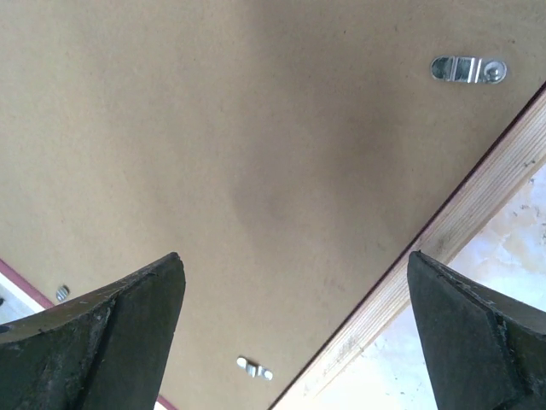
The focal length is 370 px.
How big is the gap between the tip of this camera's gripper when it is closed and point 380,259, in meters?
0.043

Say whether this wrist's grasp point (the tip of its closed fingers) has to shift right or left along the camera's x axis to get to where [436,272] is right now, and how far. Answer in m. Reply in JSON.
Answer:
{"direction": "right", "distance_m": 0.043}

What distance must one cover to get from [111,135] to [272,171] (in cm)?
10.3

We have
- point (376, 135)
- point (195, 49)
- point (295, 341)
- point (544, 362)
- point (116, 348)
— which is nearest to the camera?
point (544, 362)

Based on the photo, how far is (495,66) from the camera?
120 millimetres

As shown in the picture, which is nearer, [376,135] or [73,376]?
[73,376]

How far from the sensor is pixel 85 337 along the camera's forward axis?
0.083 m

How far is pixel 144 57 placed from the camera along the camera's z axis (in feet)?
0.617

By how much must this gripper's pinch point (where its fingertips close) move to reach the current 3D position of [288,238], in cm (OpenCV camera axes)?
(-0.1, -0.5, 3.7)

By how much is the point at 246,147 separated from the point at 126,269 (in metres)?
0.138

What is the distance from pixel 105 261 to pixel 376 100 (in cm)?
21.7

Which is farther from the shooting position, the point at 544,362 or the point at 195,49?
the point at 195,49

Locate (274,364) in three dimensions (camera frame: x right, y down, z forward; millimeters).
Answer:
(1, 97, 224)

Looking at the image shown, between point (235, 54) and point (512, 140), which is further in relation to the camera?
point (235, 54)

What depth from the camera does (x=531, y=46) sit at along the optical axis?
0.370ft

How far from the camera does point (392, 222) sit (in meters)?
0.156

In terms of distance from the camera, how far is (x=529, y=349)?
0.065 metres

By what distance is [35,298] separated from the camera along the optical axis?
33.5cm

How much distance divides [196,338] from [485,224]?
19.4 centimetres

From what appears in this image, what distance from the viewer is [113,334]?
9.4 cm

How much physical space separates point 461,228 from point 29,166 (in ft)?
0.905

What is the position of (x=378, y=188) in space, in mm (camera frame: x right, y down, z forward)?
(45, -7, 154)

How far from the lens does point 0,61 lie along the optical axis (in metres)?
0.241

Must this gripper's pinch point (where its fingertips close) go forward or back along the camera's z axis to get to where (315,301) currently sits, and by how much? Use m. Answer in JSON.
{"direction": "forward", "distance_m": 0.043}

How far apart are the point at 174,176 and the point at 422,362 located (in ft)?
0.544

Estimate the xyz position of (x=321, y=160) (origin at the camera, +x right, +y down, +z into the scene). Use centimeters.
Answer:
(2.2, -2.0, 16.3)

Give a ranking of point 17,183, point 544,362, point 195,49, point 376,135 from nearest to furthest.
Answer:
point 544,362, point 376,135, point 195,49, point 17,183
